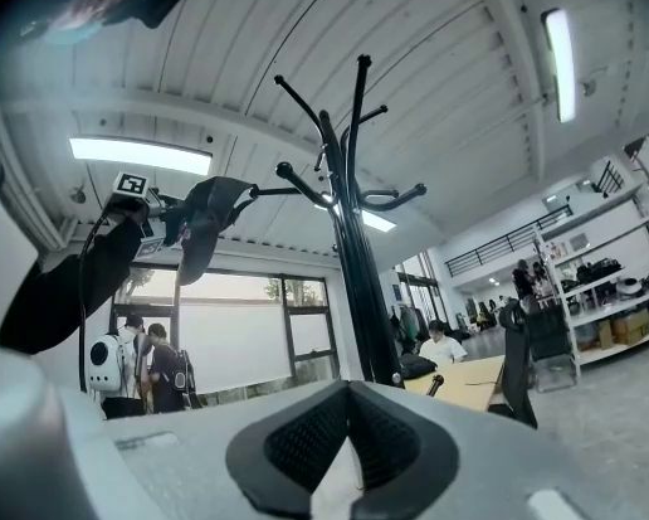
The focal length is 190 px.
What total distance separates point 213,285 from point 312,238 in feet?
5.65

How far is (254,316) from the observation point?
9.623ft

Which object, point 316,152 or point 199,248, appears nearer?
point 199,248

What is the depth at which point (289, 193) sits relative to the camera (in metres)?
0.39

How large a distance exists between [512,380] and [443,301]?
4.35 m

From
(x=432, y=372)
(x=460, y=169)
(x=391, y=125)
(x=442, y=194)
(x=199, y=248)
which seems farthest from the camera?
(x=442, y=194)

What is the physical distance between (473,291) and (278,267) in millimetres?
4859

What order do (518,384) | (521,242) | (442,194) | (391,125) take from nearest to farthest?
(518,384) < (391,125) < (442,194) < (521,242)

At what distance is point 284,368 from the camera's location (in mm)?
2781

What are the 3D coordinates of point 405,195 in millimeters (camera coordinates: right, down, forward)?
(131, -110, 294)

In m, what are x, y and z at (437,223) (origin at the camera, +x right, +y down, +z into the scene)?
(1.983, -0.710, 3.054)

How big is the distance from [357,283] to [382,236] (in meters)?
3.30

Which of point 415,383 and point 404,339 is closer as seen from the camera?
point 415,383

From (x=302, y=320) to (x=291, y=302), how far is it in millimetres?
381

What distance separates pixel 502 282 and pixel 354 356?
4.41m

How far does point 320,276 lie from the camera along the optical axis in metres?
3.87

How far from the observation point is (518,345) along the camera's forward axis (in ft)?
2.01

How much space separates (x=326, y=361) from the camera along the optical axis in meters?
3.27

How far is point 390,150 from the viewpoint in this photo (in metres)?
1.80

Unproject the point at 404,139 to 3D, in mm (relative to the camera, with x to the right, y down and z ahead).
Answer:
(748, -1234, 1672)

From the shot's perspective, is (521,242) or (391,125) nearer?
(391,125)

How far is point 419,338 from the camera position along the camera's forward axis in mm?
3677

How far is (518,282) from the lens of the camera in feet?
8.78
